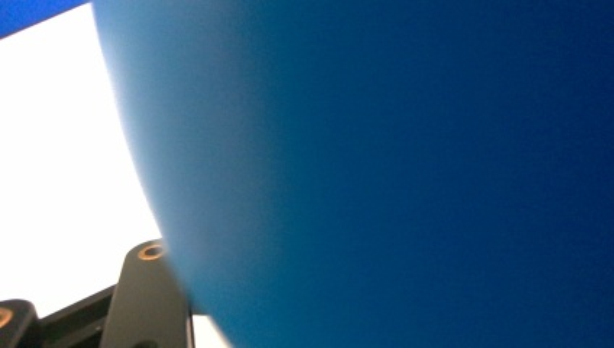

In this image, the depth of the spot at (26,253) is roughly 16.8 cm.
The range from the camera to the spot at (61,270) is 16.2 cm.
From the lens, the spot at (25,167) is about 20.2 cm away.
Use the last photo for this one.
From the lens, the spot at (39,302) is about 15.3 cm away.
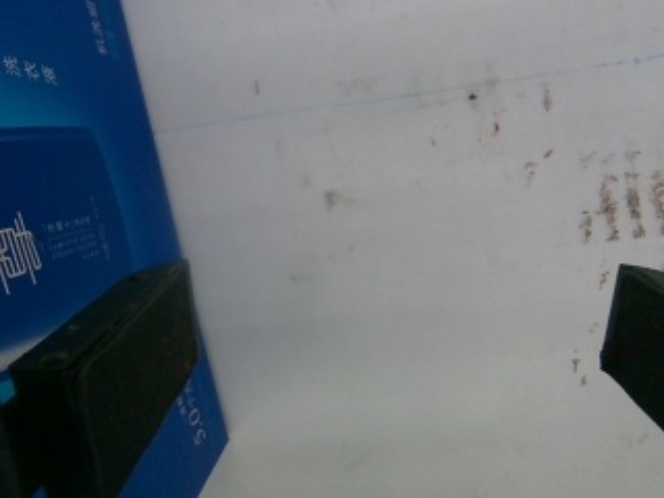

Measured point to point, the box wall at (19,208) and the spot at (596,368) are 24.2 cm apart.
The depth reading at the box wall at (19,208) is 12.5 cm.
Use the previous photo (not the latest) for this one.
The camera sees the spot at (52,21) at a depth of 30.9 cm.
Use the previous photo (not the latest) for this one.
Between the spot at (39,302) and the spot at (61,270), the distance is 1.6 cm.
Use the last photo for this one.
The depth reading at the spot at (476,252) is 20.7 cm.
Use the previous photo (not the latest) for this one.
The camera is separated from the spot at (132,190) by 19.0 cm.
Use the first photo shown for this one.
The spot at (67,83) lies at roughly 25.2 cm from the camera.
